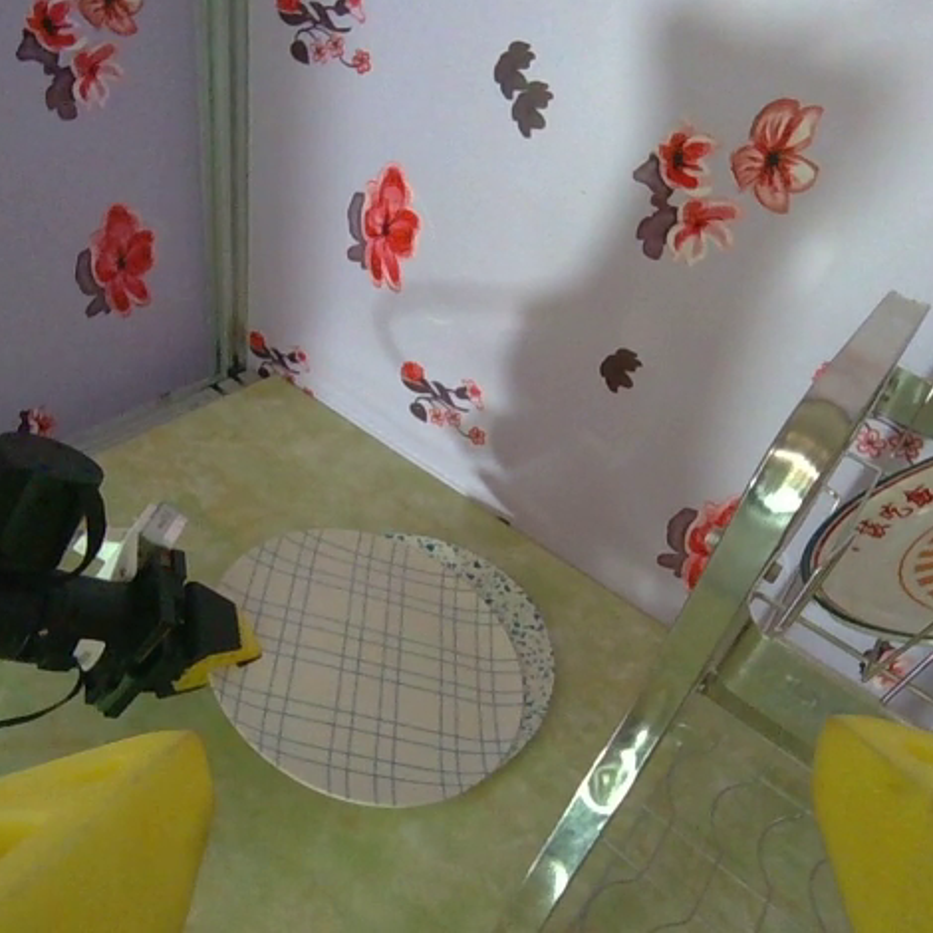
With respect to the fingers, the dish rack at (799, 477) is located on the right.
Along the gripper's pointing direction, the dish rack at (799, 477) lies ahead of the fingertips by 17.1 cm.
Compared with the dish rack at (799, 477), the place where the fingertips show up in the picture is lower.
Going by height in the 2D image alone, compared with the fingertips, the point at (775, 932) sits lower.
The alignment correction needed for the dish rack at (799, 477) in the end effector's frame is 10.2 cm to the right and 4.6 cm down.
